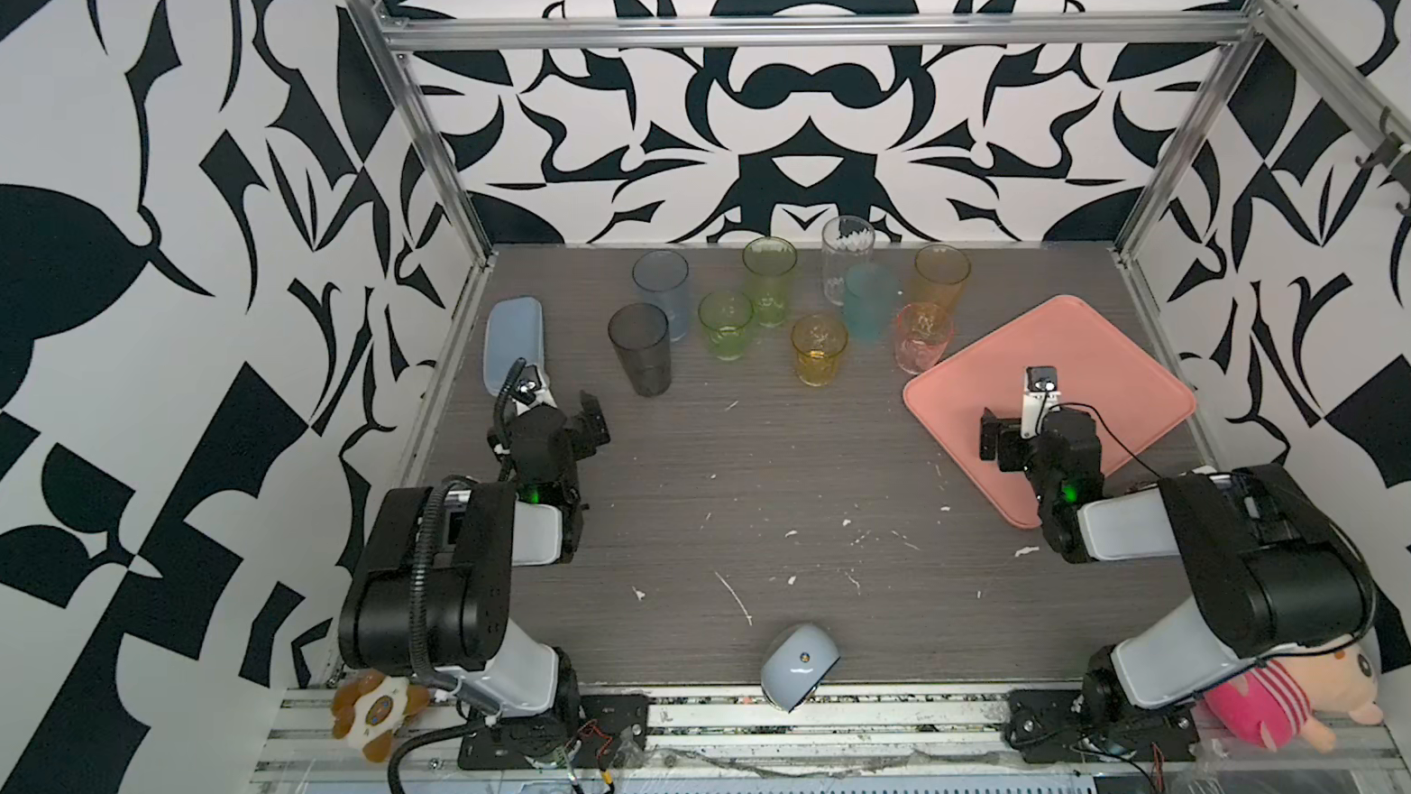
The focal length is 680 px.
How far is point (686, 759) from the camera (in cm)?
73.9
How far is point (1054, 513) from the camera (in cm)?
74.6
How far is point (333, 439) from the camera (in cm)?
88.3
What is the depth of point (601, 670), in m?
0.817
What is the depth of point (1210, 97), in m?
1.031
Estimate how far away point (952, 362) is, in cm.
107.4
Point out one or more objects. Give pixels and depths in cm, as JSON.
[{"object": "tall green glass", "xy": [769, 262], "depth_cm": 103.9}, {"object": "short green glass", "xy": [720, 309], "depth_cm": 102.8}, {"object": "tall amber glass", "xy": [941, 272], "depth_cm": 102.3}, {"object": "clear tall glass", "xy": [847, 239], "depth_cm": 118.5}, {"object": "grey computer mouse", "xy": [801, 657], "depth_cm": 71.4}, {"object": "teal dimpled tumbler", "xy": [872, 297], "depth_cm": 106.9}]
